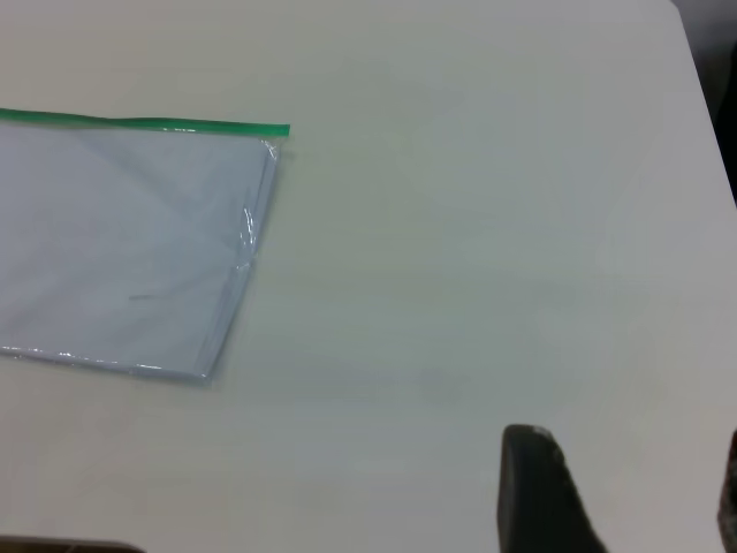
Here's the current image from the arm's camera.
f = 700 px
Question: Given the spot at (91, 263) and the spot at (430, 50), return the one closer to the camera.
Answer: Of the spot at (91, 263) and the spot at (430, 50), the lower depth value goes to the spot at (91, 263).

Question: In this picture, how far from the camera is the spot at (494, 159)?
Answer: From the lens, the spot at (494, 159) is about 24.1 in away.

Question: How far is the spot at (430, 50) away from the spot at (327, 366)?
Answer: distance from the spot at (430, 50) to the spot at (327, 366) is roughly 13.7 in

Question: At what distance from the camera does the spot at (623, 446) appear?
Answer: From where the picture was taken, the spot at (623, 446) is about 18.9 in away.

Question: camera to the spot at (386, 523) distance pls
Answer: The spot at (386, 523) appears at a camera distance of 18.0 in.

